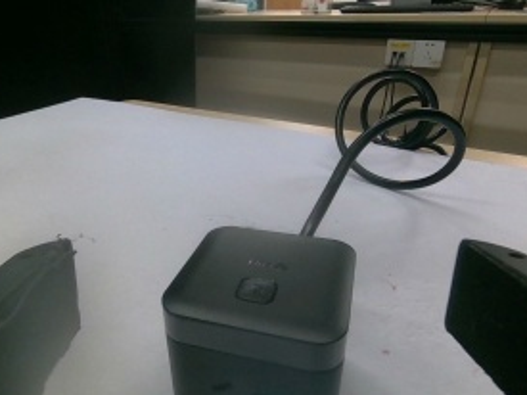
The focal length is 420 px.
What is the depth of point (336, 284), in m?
0.138
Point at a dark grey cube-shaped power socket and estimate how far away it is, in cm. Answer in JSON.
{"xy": [259, 325], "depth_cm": 12.4}
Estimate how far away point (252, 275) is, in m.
0.144
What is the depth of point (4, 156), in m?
0.439
